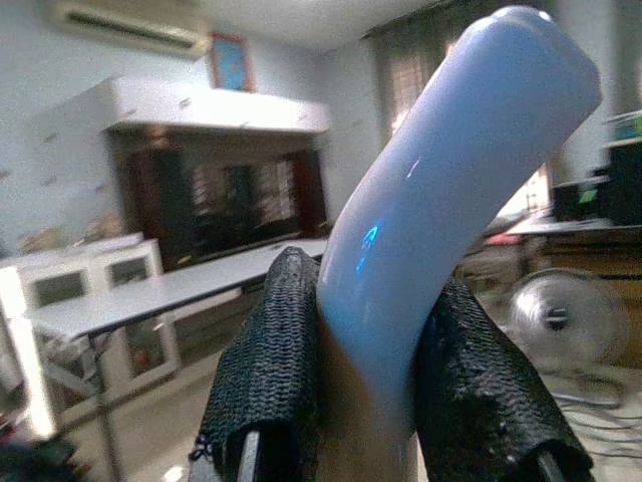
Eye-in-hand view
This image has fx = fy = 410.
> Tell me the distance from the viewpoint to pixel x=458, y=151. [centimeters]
6.7 cm.
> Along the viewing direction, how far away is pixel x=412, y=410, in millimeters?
73 mm.
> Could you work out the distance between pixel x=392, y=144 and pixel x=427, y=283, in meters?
0.026 m.
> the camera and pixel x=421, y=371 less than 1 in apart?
No.
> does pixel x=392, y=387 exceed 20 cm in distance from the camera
No.
